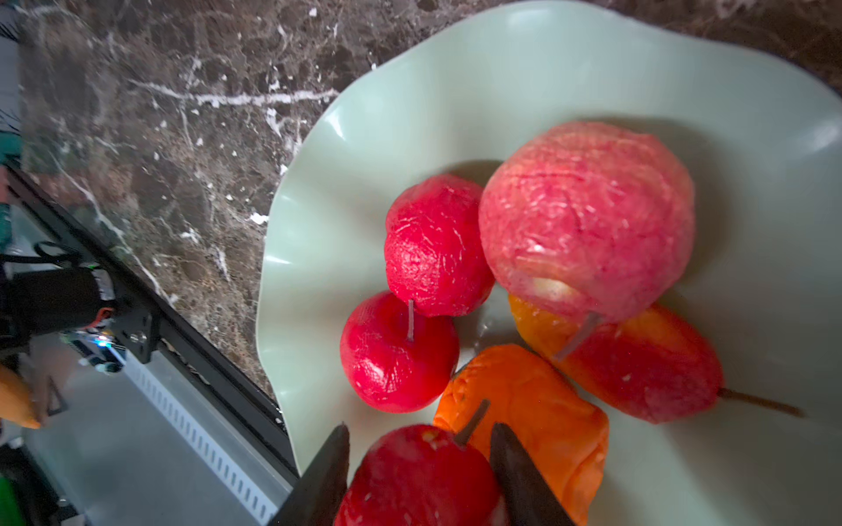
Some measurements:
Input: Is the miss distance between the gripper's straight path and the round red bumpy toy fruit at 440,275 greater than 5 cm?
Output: no
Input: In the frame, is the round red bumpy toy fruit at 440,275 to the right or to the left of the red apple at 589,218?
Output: left
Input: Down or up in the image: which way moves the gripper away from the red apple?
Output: down
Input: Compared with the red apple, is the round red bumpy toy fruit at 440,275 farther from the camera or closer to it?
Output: farther
